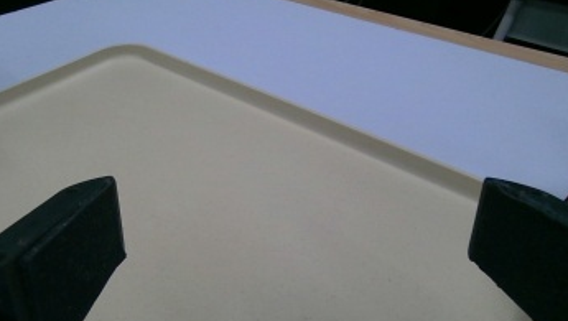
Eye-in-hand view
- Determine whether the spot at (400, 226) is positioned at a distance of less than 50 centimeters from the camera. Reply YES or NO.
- YES
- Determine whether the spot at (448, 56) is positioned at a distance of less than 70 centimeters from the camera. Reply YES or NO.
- YES
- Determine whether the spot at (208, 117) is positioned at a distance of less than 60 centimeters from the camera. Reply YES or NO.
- YES
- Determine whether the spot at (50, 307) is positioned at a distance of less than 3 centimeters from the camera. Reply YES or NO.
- NO
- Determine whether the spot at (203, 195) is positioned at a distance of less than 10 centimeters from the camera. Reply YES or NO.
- NO
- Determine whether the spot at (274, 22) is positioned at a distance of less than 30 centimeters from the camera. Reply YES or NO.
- NO
